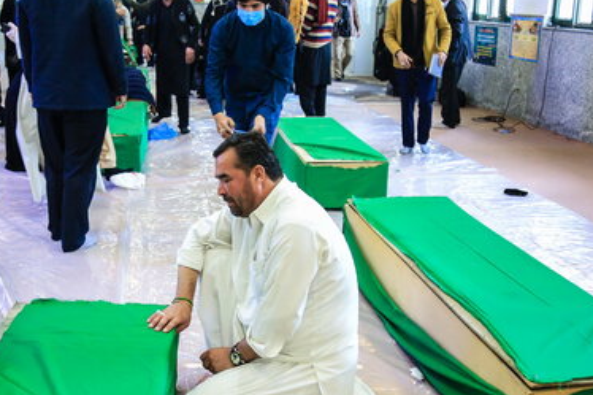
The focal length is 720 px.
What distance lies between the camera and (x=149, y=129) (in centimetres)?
644

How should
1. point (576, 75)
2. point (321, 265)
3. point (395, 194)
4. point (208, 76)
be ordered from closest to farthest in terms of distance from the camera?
point (321, 265) < point (208, 76) < point (395, 194) < point (576, 75)

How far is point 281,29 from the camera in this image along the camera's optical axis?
12.7 ft

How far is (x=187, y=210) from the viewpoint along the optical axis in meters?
4.29

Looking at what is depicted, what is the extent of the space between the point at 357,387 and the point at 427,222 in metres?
1.04

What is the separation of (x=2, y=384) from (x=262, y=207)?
2.67ft

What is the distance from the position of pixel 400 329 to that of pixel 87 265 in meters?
1.52

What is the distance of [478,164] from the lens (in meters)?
5.71

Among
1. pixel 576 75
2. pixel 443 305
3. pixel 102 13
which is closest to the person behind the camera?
pixel 443 305

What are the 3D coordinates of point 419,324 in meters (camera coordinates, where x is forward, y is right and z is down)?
(2.56, 0.43, 0.44)

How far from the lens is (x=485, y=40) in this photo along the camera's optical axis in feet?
27.9

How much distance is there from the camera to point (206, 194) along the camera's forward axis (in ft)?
15.2

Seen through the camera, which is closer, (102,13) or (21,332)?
(21,332)

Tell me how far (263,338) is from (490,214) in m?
2.73

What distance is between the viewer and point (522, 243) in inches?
154

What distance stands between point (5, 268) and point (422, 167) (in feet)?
10.8

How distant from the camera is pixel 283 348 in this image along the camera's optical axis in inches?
80.9

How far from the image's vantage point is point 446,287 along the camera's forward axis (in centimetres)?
239

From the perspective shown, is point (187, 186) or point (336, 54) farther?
point (336, 54)

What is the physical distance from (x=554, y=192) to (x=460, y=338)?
2983mm

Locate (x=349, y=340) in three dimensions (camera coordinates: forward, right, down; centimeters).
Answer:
(209, 15, 41)

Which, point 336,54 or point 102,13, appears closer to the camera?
point 102,13

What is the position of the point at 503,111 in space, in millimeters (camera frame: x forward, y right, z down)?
(8144, 2276, -947)
